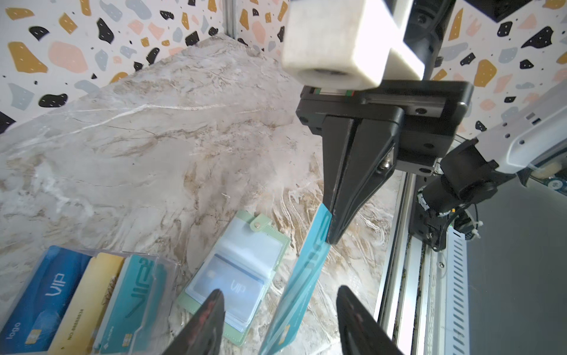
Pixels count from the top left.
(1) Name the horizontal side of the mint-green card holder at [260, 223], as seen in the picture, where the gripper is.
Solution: right
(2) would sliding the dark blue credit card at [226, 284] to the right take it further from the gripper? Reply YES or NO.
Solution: NO
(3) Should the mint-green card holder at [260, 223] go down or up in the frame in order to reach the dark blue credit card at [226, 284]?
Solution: down
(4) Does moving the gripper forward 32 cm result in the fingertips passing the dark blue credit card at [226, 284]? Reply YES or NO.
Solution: YES
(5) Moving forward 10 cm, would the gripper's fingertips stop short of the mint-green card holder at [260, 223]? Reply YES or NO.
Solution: YES
